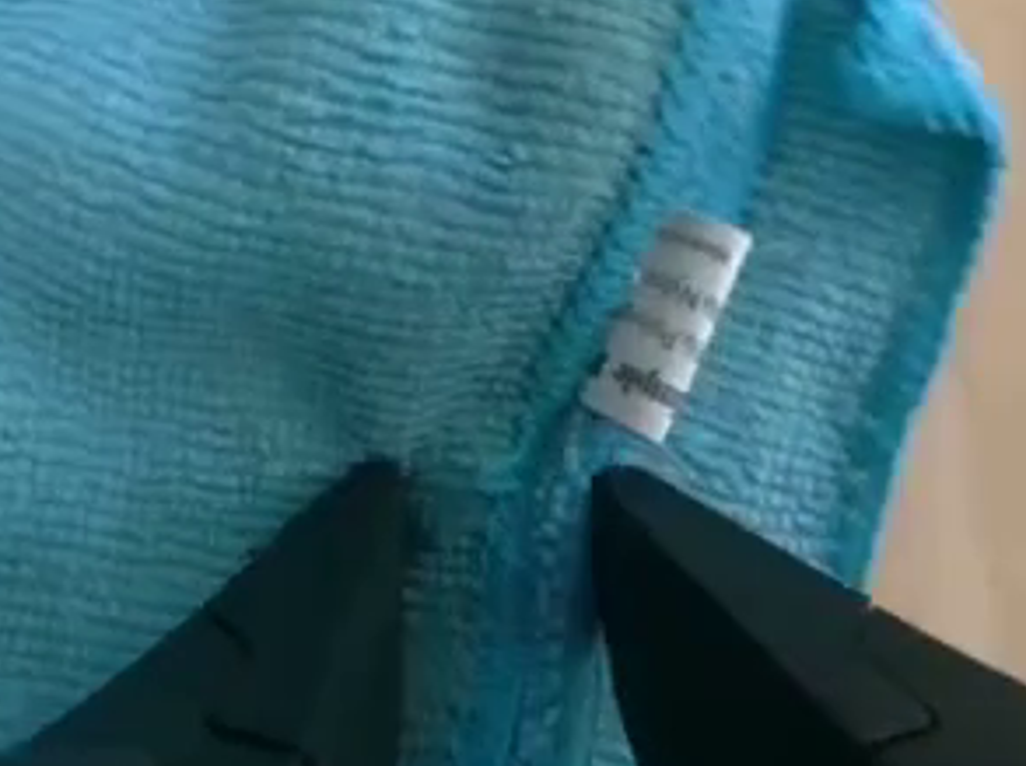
Query: How long would the small white tag be if I held it up to a ruler? Use a full sentence.
Result: The estimated length of the small white tag is 2.0 cm.
Query: Depth estimate for the small white tag, please. Use a full sentence.
Result: The camera sees the small white tag at a depth of 10.2 cm.
